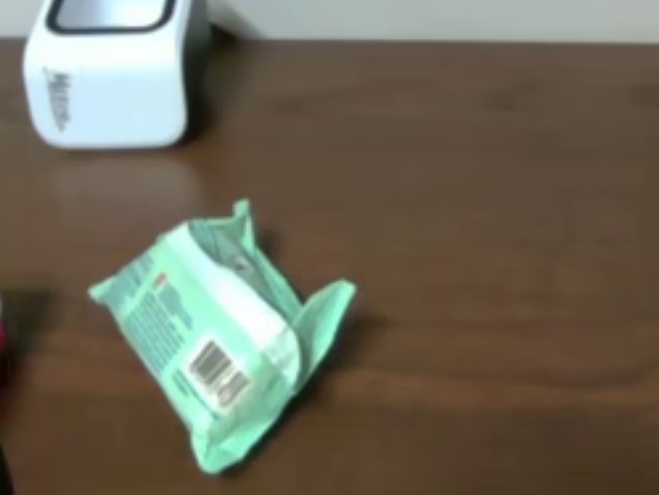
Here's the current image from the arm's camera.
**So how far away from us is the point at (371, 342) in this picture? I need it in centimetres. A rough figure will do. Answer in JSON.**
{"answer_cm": 36}

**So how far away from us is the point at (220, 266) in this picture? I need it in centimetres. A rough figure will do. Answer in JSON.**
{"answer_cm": 34}

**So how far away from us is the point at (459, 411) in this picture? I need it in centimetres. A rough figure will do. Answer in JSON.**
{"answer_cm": 32}

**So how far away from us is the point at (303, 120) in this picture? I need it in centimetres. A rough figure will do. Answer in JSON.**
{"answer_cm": 52}

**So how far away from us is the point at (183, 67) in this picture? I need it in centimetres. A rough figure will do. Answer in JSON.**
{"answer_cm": 48}

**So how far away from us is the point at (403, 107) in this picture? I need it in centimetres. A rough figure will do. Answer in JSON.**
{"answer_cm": 52}

